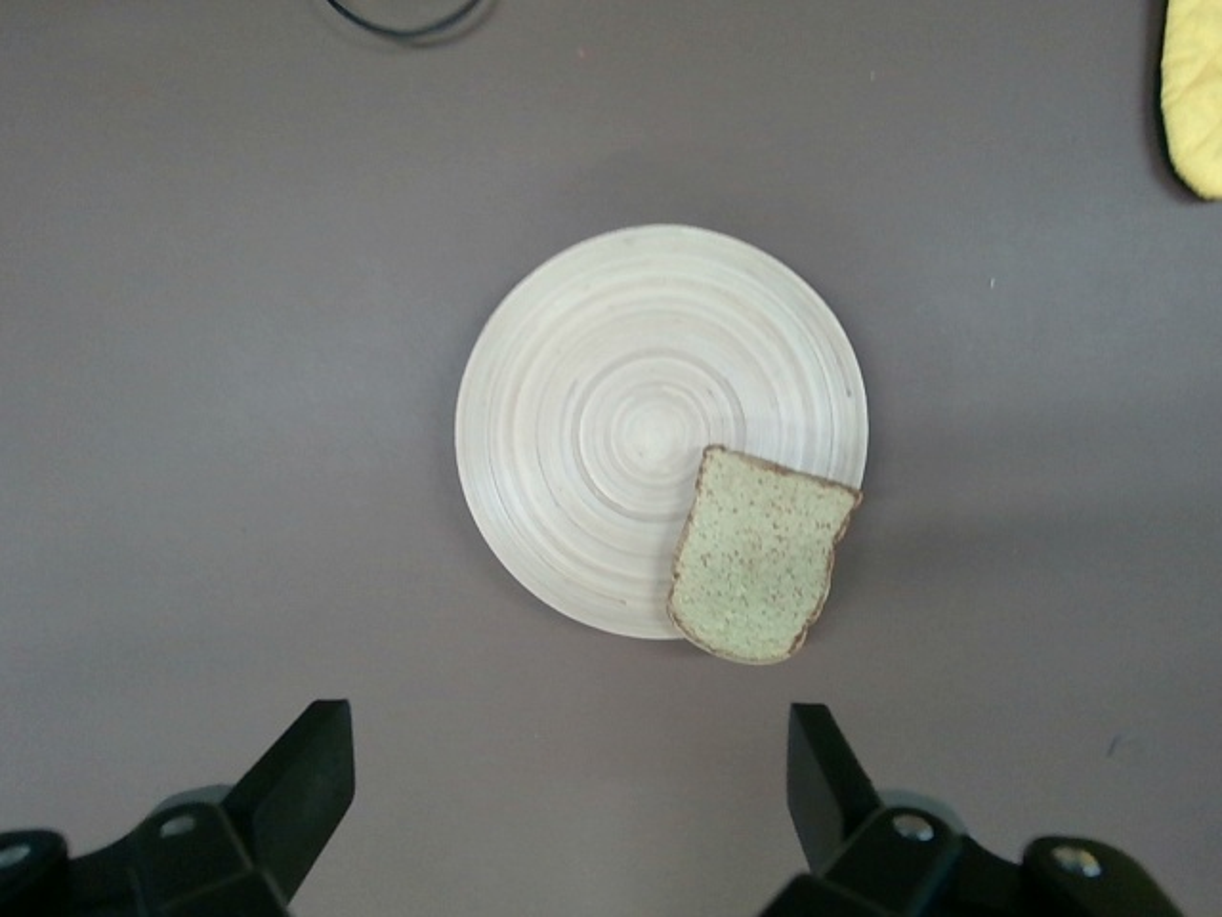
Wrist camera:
Input: I want to know how far the toast is from the camera. Use inches.
Output: Maybe 21.0 inches.
Input: I want to know how far the plate is from the camera. Use inches.
Output: Maybe 22.5 inches.
Input: Do you know how wide the toast is? Use inches.
Output: My estimate is 4.4 inches.
Input: how far is it the plate @ [631, 411] to the toast @ [764, 554]
Use inches.
Output: Approximately 5.8 inches.
